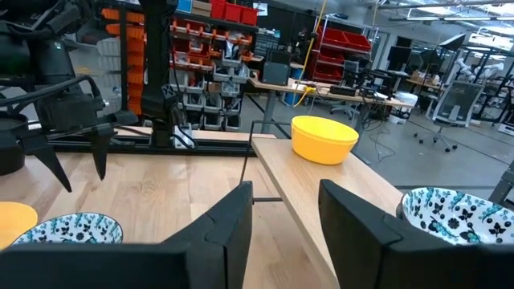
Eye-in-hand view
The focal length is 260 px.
breadth of the yellow bowl at (324, 139): 4.0 inches
range the patterned bowl at (81, 227) to the yellow bowl at (324, 139): 15.1 inches
